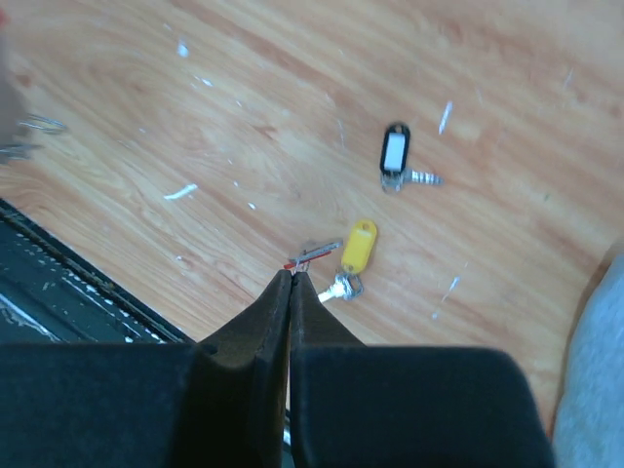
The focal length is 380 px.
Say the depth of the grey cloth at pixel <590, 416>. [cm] 29.1
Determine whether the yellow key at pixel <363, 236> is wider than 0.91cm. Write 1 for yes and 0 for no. 1
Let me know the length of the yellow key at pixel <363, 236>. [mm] 50
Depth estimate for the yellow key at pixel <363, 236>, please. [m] 0.329
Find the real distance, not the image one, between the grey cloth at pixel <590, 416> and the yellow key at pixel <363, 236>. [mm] 224
